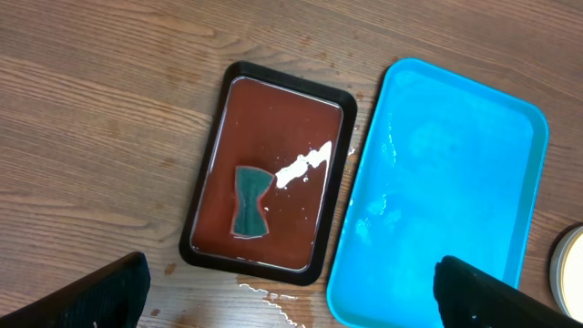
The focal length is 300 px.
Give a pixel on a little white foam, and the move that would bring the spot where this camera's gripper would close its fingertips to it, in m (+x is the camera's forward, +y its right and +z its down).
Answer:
(301, 166), offset (0.334, 0.013, -0.031)

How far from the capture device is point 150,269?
1.286 ft

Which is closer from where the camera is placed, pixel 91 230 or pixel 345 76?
pixel 91 230

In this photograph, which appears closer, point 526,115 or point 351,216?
point 351,216

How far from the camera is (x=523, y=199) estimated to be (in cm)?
48.5

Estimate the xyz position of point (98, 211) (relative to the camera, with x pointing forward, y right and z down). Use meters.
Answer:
(0.386, -0.255, 0.062)

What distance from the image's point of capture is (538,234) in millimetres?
492

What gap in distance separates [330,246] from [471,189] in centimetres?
25.0

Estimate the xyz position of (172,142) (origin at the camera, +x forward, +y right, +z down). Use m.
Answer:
(0.406, -0.165, -0.030)

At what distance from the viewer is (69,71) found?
1.282 feet

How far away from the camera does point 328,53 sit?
45.1cm

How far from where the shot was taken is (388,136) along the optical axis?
455mm

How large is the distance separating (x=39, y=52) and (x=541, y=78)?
0.780 metres

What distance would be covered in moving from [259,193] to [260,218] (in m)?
0.034

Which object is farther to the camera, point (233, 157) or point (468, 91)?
point (468, 91)

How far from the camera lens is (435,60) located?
0.481 meters

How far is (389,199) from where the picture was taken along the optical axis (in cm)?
45.1

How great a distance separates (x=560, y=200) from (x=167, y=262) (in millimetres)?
642
